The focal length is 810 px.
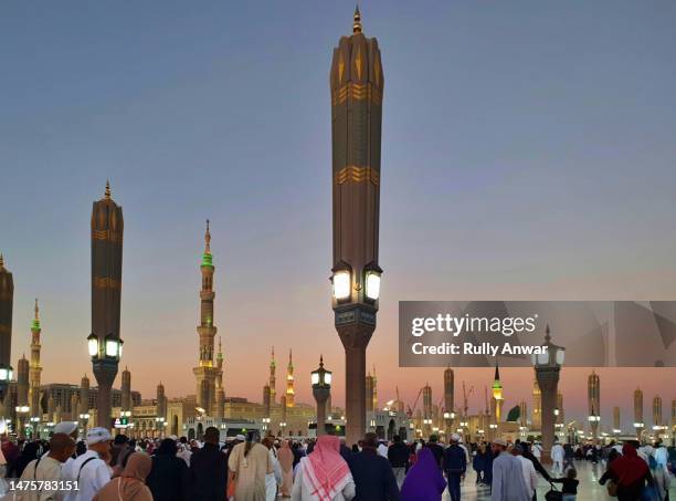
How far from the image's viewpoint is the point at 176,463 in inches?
350

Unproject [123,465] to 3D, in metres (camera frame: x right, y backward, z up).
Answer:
(-2.74, -10.38, -2.73)

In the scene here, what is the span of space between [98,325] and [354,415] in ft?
51.8

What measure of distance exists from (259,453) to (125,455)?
1748mm

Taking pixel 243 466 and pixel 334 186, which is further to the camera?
pixel 334 186

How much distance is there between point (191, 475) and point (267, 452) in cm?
116

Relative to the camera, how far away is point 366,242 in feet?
67.5

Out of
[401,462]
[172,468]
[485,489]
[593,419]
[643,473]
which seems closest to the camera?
[172,468]

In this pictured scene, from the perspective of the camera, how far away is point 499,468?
1088 cm

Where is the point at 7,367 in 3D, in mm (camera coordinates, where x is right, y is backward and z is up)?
(-17801, -43781, -6300)

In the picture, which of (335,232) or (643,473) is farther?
(335,232)

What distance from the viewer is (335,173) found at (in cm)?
2156

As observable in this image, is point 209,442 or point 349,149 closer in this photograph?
point 209,442

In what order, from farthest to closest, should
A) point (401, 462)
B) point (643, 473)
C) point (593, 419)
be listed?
point (593, 419) > point (401, 462) > point (643, 473)

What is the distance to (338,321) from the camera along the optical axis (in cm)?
1988

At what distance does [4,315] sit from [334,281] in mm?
30672

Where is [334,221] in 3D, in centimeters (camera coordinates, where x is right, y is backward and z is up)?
(-10, -2119, 75)

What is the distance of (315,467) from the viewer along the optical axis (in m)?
7.59

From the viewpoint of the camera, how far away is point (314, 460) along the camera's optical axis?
300 inches

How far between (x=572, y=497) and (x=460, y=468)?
7.07 meters

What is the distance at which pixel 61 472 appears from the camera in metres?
6.91

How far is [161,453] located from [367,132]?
13.8 m

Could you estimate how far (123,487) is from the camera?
604 centimetres
